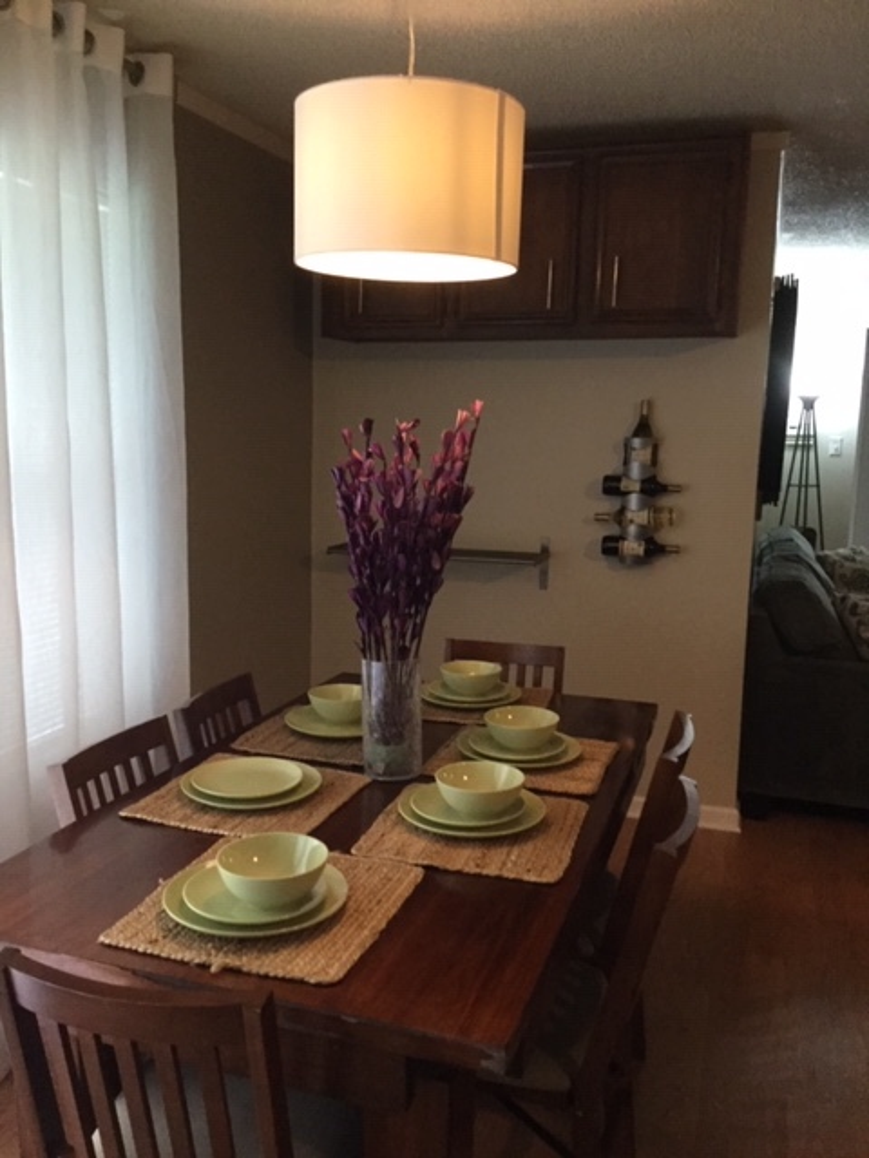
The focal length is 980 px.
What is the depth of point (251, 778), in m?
1.891
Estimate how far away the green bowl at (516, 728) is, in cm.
213.3
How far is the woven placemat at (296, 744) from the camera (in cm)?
215.0
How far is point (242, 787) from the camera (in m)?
1.812
